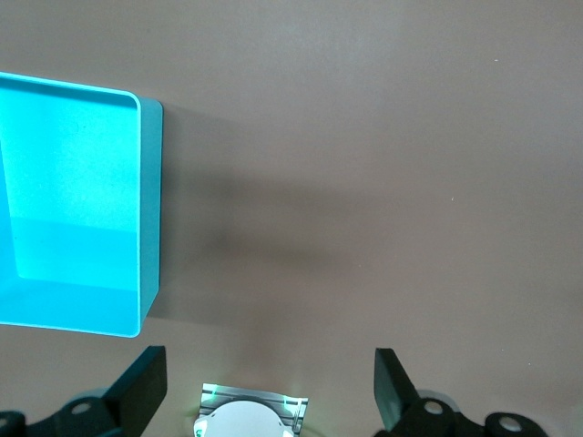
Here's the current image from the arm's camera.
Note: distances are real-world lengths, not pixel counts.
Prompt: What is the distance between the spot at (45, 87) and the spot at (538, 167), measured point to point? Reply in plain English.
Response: Just about 27.6 inches.

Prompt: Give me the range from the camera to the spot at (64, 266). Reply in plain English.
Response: Roughly 21.7 inches from the viewpoint.

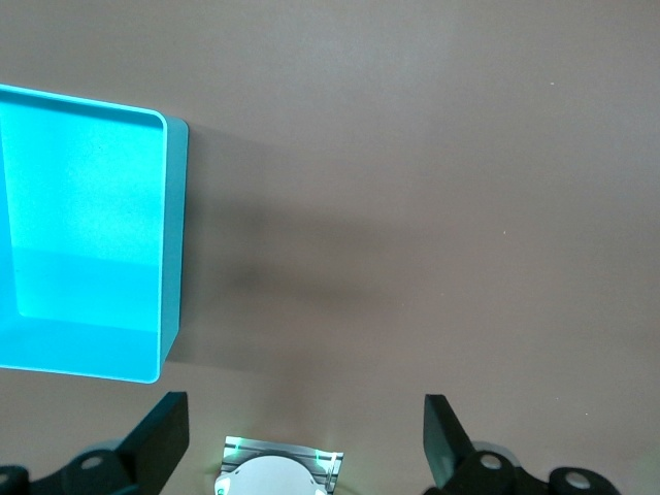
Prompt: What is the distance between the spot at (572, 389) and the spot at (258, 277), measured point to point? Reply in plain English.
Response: Just about 21.0 inches.

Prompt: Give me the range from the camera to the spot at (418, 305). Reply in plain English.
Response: Roughly 22.9 inches from the viewpoint.

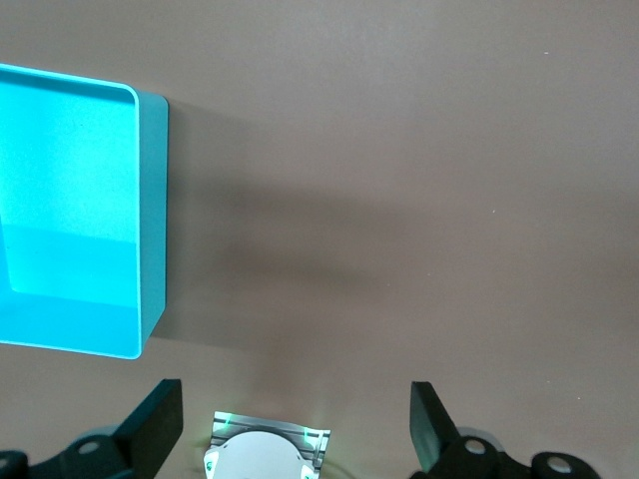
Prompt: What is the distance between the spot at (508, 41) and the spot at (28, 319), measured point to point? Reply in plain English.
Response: Just about 27.3 inches.

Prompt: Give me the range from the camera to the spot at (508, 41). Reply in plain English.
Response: Roughly 17.5 inches from the viewpoint.

